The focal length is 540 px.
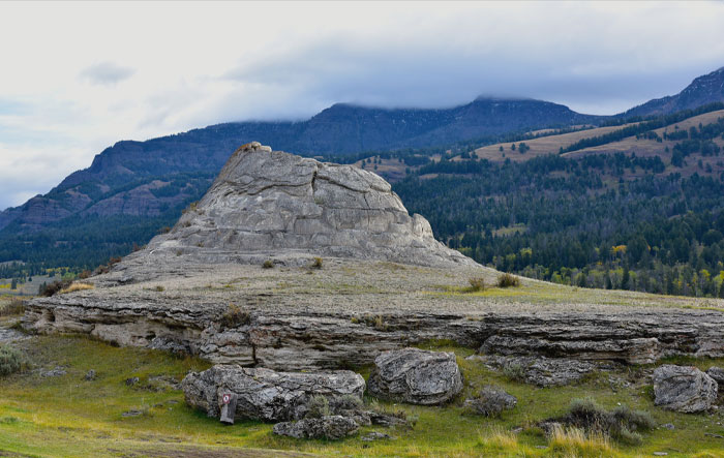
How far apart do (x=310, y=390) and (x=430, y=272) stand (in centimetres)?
2675

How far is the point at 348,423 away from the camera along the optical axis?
2081 centimetres

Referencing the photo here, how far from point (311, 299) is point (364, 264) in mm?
16509

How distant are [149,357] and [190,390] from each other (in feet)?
26.9

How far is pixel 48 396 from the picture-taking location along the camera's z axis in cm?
2747

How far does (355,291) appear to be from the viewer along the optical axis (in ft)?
123

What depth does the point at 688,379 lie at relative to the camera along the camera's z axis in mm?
21828

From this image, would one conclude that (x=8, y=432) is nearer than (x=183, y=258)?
Yes

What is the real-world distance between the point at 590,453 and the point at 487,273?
112ft

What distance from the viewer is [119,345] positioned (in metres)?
33.9

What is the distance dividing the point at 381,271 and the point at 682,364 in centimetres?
2615

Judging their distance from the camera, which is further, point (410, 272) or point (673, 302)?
point (410, 272)

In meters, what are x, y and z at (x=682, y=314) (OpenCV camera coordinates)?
(16.39, 4.39, 27.66)

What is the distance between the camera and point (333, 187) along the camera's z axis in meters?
60.9

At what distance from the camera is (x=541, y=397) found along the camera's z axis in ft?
75.9

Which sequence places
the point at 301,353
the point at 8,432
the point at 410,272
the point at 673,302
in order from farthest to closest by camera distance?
the point at 410,272
the point at 673,302
the point at 301,353
the point at 8,432

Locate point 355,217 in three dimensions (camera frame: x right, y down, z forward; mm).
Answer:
(-720, -1219, 57875)

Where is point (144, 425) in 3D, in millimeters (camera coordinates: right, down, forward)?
(-9306, 8400, 23094)

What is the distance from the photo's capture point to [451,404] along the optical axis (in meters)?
23.6

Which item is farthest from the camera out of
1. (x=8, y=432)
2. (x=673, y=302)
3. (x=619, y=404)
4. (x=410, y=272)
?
(x=410, y=272)

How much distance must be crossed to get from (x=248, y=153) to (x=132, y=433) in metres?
49.7

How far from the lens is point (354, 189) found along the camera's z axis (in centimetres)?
6091

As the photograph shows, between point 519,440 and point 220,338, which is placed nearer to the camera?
point 519,440
